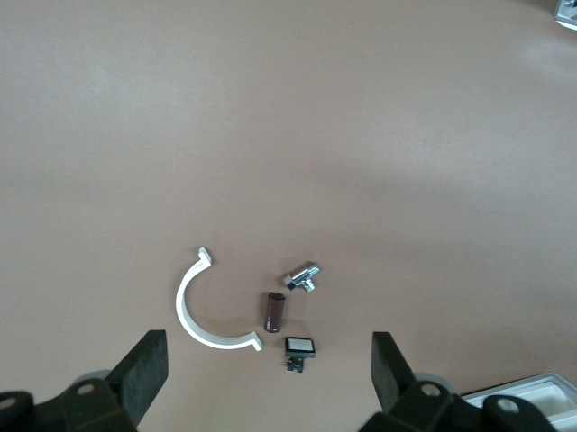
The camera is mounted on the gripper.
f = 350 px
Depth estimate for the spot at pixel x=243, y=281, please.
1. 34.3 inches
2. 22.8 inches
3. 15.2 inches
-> 2.
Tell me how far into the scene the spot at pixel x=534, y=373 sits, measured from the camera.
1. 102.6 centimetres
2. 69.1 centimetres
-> 2.
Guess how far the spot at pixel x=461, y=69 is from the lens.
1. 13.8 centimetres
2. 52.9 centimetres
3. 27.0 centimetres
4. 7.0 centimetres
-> 2.
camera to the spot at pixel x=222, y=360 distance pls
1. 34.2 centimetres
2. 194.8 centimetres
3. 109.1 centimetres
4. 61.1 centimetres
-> 4.
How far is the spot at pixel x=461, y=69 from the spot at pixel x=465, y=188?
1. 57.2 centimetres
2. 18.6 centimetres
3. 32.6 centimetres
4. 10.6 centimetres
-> 2.
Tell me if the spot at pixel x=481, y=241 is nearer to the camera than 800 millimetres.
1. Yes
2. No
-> 1.
